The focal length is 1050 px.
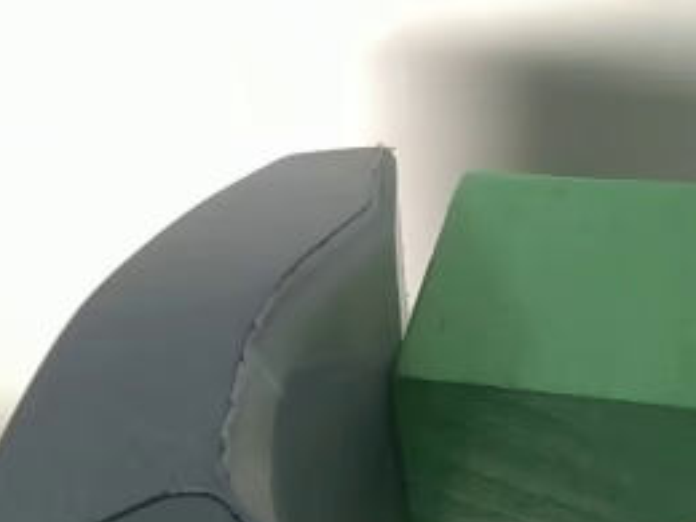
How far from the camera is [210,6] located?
7.85 inches

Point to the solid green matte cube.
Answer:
(584, 365)

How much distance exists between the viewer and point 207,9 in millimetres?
200

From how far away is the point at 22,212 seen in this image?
0.792ft

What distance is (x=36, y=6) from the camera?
20.9 centimetres

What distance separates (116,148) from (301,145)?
0.136ft

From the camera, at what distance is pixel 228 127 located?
21.4 centimetres

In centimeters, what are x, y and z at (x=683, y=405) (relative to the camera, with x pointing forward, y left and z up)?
(10.0, -3.3, -1.4)

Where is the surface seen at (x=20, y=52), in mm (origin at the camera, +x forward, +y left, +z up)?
(216, 67, 43)

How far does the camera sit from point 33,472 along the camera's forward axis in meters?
0.08

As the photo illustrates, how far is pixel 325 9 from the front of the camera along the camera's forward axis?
0.19 metres

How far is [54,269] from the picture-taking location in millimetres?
249
